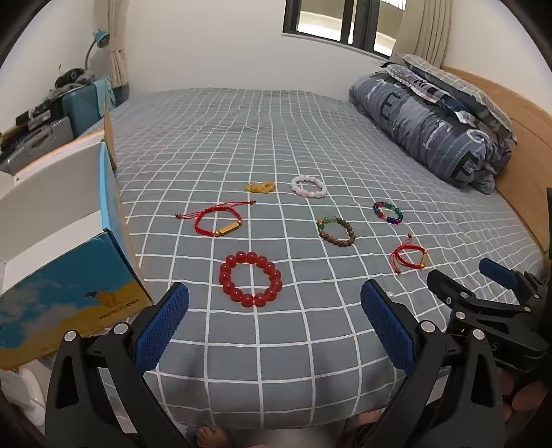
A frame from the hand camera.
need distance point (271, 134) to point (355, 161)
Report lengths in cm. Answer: 28.0
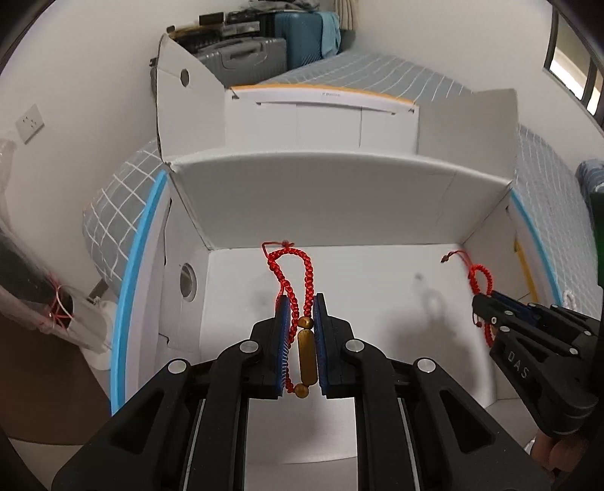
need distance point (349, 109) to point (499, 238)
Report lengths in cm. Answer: 29.8
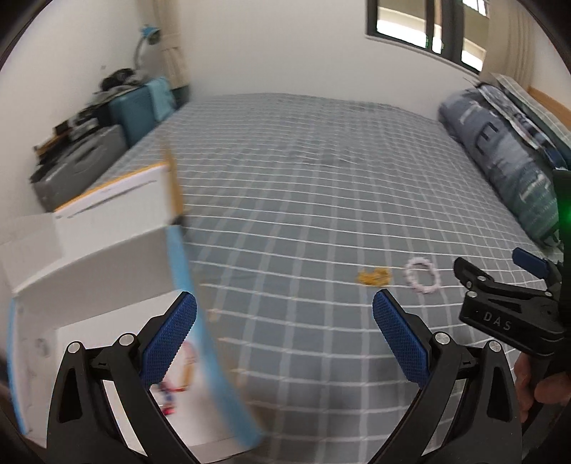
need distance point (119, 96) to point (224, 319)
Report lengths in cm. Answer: 105.0
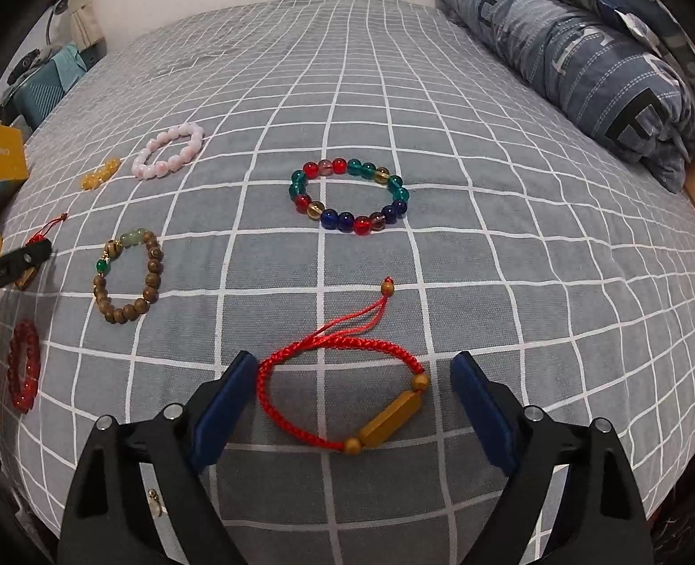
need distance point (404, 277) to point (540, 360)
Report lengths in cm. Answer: 8.6
